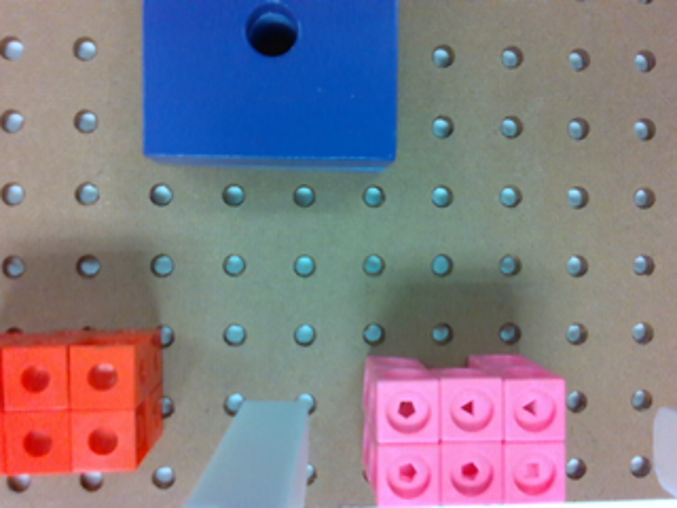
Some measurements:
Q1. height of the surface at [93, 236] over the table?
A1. about 0.000m

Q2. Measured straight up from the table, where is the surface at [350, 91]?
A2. about 0.031m

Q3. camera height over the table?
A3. about 0.237m

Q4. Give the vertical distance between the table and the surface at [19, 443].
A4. about 0.038m

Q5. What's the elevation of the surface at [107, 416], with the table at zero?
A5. about 0.039m

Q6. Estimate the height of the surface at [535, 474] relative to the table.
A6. about 0.036m

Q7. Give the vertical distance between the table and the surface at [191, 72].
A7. about 0.030m

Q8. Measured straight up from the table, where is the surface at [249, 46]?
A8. about 0.029m

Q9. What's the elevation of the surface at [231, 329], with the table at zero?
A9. about 0.000m

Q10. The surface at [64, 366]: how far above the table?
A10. about 0.039m

